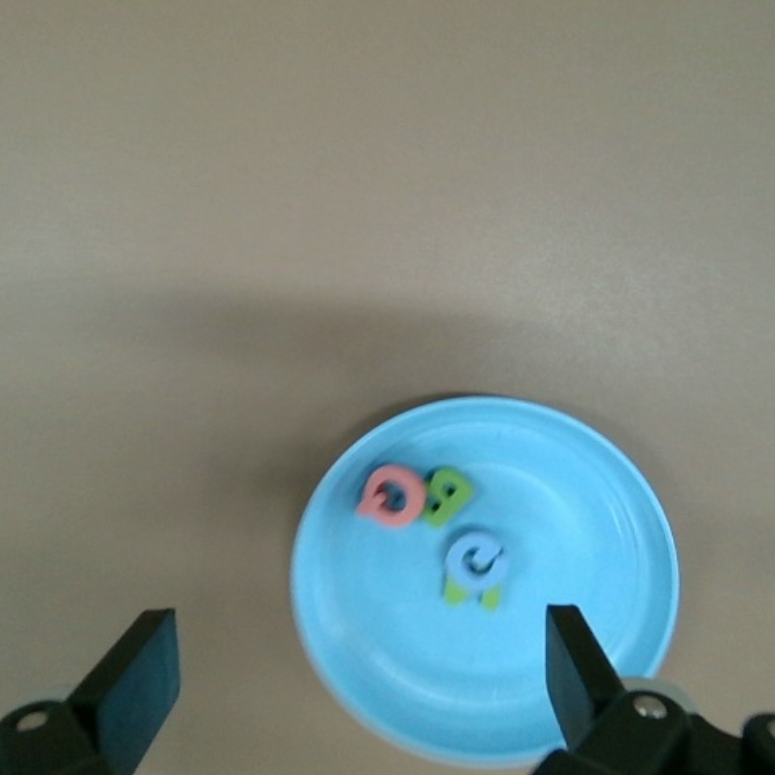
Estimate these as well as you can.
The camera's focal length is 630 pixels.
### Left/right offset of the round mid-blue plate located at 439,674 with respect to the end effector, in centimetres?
right: 3.3

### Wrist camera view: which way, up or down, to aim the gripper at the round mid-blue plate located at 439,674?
down

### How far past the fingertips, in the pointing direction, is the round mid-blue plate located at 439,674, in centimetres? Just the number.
16.6

